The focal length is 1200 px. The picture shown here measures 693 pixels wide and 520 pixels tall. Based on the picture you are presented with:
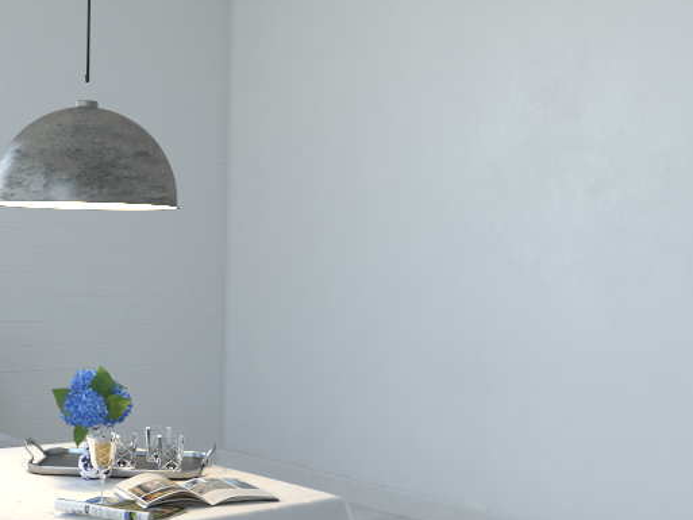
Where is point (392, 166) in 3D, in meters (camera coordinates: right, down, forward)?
(0.26, -0.53, 6.88)

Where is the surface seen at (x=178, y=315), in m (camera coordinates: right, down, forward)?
(-1.10, 0.36, 7.79)

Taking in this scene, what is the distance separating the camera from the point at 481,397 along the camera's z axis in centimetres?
637

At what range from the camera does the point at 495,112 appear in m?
6.34

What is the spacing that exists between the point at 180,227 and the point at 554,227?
107 inches

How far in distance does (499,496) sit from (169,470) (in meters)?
2.86

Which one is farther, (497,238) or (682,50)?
(497,238)

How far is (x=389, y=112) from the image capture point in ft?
22.6

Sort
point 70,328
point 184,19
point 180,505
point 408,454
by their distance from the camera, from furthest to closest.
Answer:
point 184,19
point 70,328
point 408,454
point 180,505

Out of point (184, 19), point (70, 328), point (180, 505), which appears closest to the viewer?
point (180, 505)

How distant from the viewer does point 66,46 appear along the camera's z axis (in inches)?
283

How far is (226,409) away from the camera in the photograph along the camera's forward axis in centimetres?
799

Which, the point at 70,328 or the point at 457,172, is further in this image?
the point at 70,328

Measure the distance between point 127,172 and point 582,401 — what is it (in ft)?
10.3

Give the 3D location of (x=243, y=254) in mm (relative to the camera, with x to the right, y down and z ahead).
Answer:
(-677, -36, 7869)

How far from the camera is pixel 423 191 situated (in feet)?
22.0

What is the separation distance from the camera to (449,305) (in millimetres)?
6546

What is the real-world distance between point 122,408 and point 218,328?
170 inches

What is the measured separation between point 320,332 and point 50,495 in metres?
3.86

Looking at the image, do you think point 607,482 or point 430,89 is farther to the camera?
point 430,89

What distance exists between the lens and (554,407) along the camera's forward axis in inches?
237

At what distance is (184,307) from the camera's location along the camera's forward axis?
7.82 m

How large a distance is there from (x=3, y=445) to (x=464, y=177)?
277 centimetres
